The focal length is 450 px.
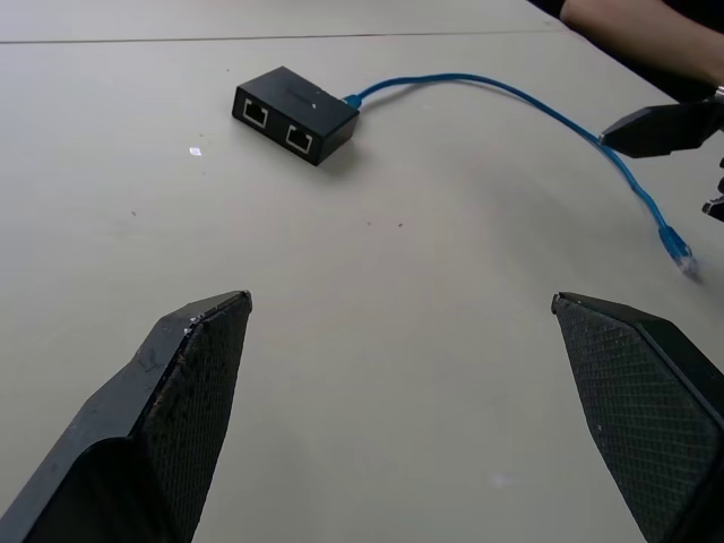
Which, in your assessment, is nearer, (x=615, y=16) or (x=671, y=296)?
(x=671, y=296)

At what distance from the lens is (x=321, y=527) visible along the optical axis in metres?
0.099

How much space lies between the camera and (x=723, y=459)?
0.182 feet

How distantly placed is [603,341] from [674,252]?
279 mm

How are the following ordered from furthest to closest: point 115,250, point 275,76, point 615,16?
point 615,16
point 275,76
point 115,250

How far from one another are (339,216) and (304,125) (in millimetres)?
53

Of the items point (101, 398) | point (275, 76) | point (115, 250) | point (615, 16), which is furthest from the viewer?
point (615, 16)

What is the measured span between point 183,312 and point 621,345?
0.077 m

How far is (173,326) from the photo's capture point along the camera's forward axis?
74mm

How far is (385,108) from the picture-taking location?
0.297 meters

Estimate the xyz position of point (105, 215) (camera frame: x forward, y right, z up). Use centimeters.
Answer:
(16.6, -9.6, 2.2)

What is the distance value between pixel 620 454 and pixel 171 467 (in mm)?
72

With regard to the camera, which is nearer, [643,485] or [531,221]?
[643,485]

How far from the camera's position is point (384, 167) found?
254 millimetres

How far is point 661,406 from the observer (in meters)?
0.067

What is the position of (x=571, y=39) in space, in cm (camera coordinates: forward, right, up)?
(59.7, 28.4, 31.7)

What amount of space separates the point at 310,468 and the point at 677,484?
75mm

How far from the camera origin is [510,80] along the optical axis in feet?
1.339

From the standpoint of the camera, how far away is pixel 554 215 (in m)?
0.284

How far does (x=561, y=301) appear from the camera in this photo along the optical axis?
9.9 centimetres

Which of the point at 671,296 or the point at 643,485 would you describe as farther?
the point at 671,296

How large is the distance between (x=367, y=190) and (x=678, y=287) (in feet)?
0.680

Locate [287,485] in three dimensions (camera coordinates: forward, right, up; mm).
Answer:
(99, -16, -47)
